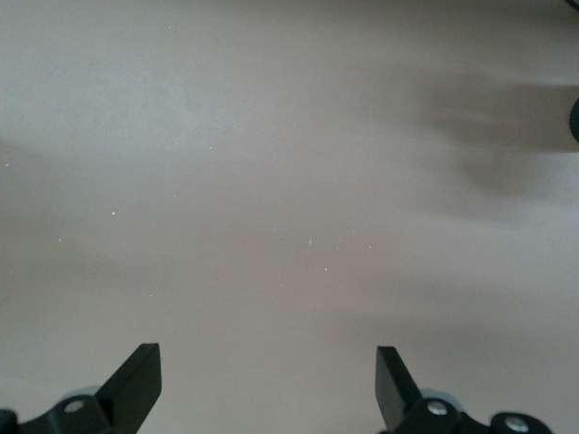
the spot at pixel column 260, row 146 further than 100 centimetres from cam
True or false? False.
the depth at the spot at pixel column 529, row 189? 55.1 centimetres.
Is it more than 30 centimetres from the camera to the spot at pixel column 307, row 68? True or false? True.
